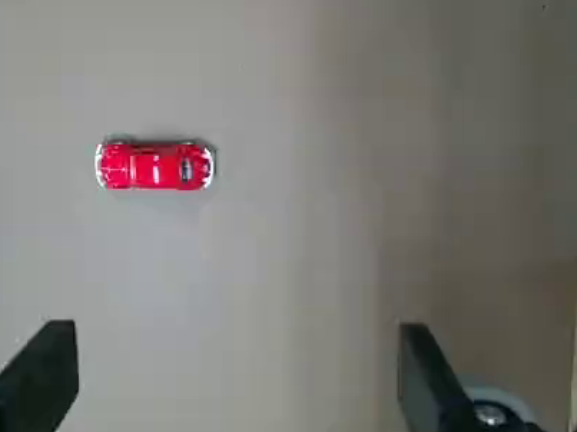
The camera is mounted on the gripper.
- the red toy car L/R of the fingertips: left
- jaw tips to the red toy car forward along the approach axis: 38.6 cm
